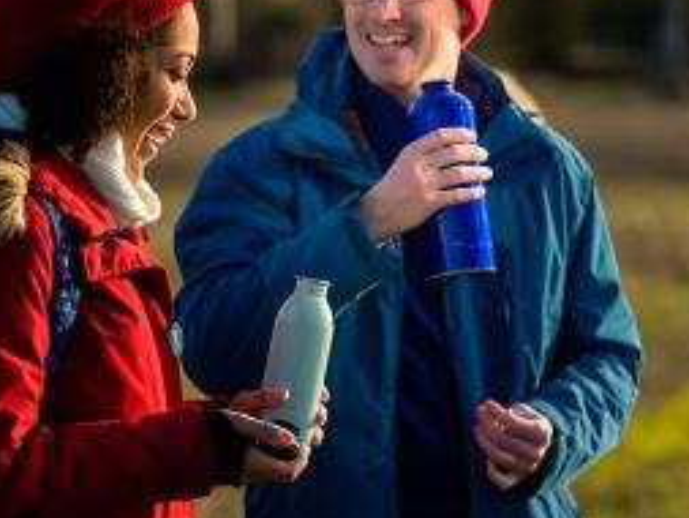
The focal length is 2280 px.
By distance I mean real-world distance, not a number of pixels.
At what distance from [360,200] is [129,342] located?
46 centimetres

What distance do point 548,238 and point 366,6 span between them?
43cm

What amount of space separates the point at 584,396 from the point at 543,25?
157 ft

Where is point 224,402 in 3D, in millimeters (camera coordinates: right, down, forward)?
(-138, 165, 2631)

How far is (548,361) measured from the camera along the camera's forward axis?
337cm

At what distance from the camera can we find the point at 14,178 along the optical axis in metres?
2.47

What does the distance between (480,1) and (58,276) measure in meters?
1.09

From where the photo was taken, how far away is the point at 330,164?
128 inches

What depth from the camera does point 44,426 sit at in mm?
2489

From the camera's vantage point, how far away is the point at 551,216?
330cm

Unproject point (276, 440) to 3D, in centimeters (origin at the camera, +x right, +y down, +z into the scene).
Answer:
(-8, 20, 257)

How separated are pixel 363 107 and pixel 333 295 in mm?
535

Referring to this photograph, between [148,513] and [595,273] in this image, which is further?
[595,273]

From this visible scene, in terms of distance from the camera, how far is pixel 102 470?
2.48m

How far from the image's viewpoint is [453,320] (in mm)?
3221

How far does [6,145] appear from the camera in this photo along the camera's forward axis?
2.53 metres

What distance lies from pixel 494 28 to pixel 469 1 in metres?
49.0

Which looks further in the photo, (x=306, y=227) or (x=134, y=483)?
(x=306, y=227)

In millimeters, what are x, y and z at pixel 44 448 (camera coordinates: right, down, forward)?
(-323, 204, 2459)

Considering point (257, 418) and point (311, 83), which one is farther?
point (311, 83)

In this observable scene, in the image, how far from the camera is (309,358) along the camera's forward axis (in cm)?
262
